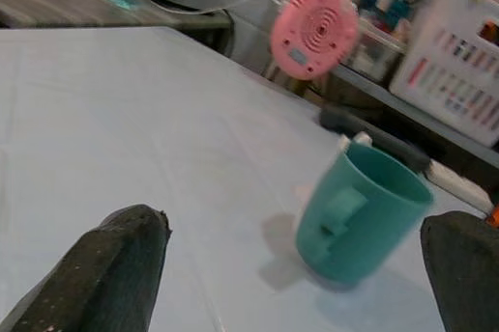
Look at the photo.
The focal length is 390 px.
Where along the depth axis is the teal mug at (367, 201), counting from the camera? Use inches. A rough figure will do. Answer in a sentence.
The distance between the lens and the teal mug at (367, 201) is 10in.

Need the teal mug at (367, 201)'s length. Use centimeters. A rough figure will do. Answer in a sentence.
In real life, the teal mug at (367, 201) is about 12cm long.

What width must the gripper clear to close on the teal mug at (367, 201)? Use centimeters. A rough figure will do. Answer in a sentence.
The real width of the teal mug at (367, 201) is roughly 7cm.

